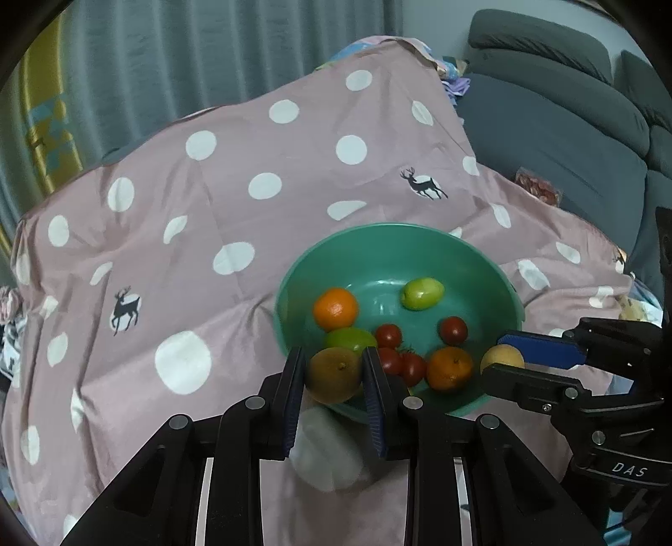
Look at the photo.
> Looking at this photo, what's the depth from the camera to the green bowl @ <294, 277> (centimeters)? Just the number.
23.1
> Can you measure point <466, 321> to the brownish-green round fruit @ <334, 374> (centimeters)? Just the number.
20.6
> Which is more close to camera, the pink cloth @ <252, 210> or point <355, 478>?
point <355, 478>
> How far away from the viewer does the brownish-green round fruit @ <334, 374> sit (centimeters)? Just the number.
10.5
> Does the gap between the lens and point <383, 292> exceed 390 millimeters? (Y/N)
N
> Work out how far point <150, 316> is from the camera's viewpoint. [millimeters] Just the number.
292
